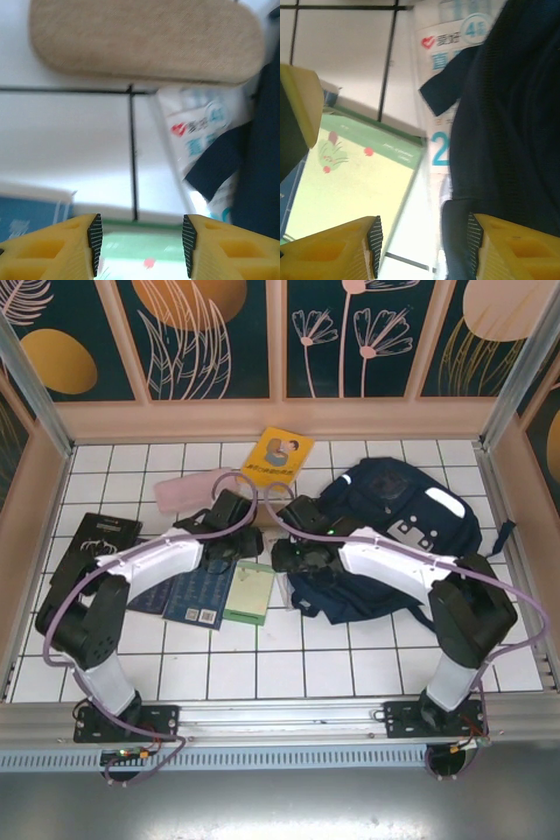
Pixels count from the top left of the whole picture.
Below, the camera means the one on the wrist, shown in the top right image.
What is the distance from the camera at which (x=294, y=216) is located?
200 millimetres

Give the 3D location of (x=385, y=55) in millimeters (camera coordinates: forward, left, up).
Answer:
(187, 28, 68)

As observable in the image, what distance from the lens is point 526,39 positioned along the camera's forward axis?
11.7cm

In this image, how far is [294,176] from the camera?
0.669 ft

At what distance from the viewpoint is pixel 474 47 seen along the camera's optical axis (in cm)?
15.4

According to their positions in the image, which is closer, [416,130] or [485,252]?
[485,252]

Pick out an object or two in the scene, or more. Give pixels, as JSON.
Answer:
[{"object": "bag", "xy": [536, 117]}]

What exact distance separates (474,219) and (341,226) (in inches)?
1.91

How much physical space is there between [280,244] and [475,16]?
0.254 meters

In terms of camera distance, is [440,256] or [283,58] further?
[283,58]

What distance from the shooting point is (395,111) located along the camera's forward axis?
18.5 centimetres

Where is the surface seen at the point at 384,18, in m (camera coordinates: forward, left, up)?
(0.186, 0.029, 0.098)

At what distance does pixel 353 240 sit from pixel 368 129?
0.375ft

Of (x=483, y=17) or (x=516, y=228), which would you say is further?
(x=483, y=17)

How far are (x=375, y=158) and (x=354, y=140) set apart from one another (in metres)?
0.023

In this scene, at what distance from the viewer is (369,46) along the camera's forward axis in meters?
0.191

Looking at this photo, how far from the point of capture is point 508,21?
0.111 m

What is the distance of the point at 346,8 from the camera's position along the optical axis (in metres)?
0.196
